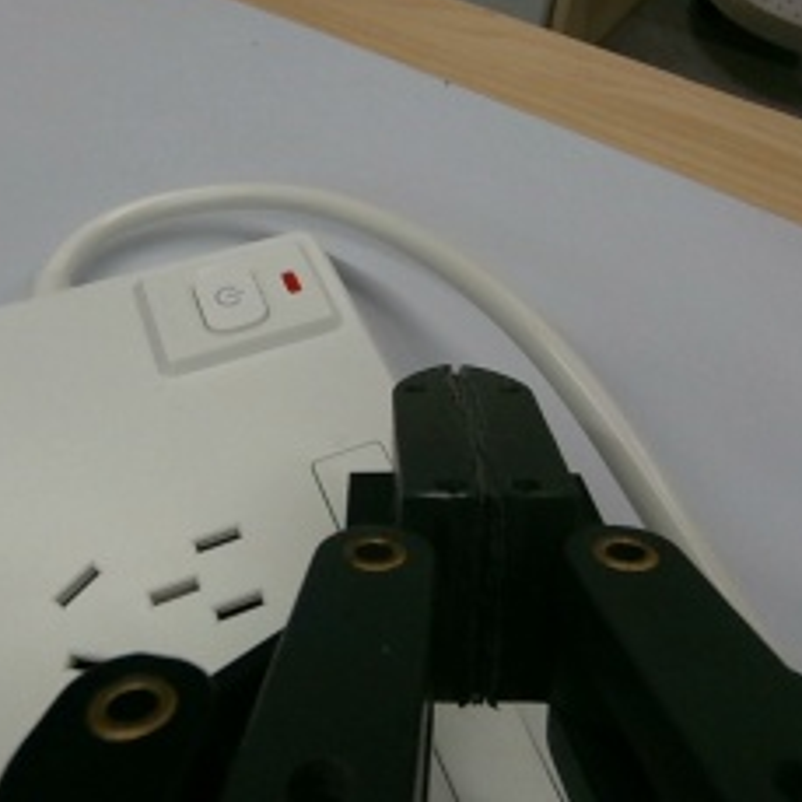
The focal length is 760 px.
If only the right half of the picture were blacked out, would the power strip be mostly blacked out too? no
Would pulling the power strip to the left bring it closer to the centre of the photo? no
